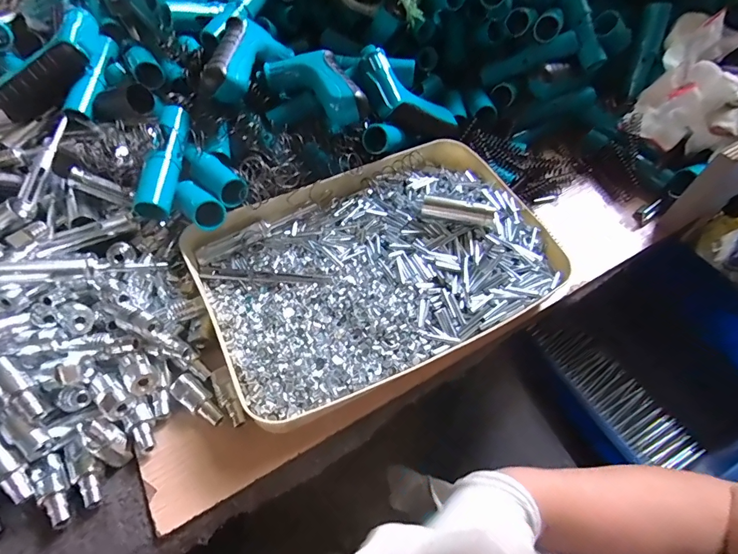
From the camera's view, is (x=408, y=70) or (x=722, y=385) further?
(x=722, y=385)

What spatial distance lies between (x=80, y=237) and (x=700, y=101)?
0.684 meters

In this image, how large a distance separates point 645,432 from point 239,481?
2.039 feet

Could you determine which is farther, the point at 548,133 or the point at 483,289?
the point at 548,133

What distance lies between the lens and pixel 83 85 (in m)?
0.457

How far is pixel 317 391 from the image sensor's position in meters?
0.320

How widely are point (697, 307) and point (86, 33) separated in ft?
2.954

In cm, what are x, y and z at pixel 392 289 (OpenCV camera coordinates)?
(2.1, 1.1, 37.8)

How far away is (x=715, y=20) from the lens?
50.5 cm

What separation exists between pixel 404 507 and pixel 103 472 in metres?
0.347

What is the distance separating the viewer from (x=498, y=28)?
1.696 ft

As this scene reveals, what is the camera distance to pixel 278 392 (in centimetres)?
31.8

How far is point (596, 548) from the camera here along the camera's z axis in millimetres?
291

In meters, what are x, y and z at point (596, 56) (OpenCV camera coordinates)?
(0.292, -0.282, 0.530)

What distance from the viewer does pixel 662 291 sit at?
663 millimetres

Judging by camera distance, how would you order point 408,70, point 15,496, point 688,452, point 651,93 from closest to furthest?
1. point 15,496
2. point 408,70
3. point 651,93
4. point 688,452

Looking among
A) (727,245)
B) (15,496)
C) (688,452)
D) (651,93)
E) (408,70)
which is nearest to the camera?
(15,496)

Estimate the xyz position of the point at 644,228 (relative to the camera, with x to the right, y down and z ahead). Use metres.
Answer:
(0.327, -0.058, 0.493)

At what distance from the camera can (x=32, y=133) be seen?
0.464 meters

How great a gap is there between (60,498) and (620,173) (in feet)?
2.135

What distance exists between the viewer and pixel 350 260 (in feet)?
1.298

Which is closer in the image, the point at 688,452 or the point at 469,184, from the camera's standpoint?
the point at 469,184

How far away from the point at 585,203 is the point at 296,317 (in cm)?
40.8
